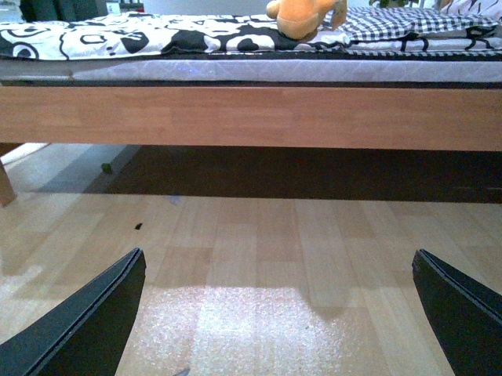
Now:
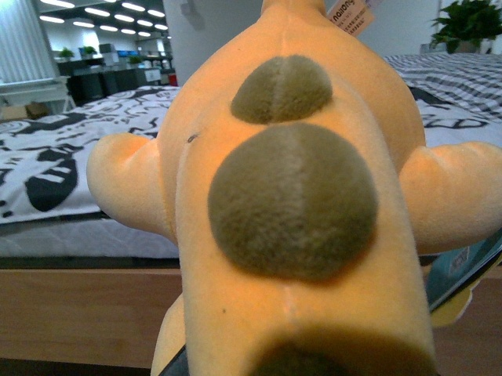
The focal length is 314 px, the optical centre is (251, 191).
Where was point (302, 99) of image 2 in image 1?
out of view
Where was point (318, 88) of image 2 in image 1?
out of view
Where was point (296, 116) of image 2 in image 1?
out of view
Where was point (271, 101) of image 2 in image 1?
out of view
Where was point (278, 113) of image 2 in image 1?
out of view
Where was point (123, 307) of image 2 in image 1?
on the gripper
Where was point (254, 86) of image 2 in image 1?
out of view
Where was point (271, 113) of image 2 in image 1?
out of view
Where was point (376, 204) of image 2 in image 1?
out of view
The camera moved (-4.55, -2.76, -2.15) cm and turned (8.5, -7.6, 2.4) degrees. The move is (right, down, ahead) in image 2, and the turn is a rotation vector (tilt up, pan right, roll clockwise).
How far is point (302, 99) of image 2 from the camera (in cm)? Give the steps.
In image 1: out of view, so can't triangulate
Depth ≈ 6.2 cm
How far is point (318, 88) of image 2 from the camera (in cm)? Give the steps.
In image 1: out of view, so can't triangulate
Depth ≈ 6.3 cm
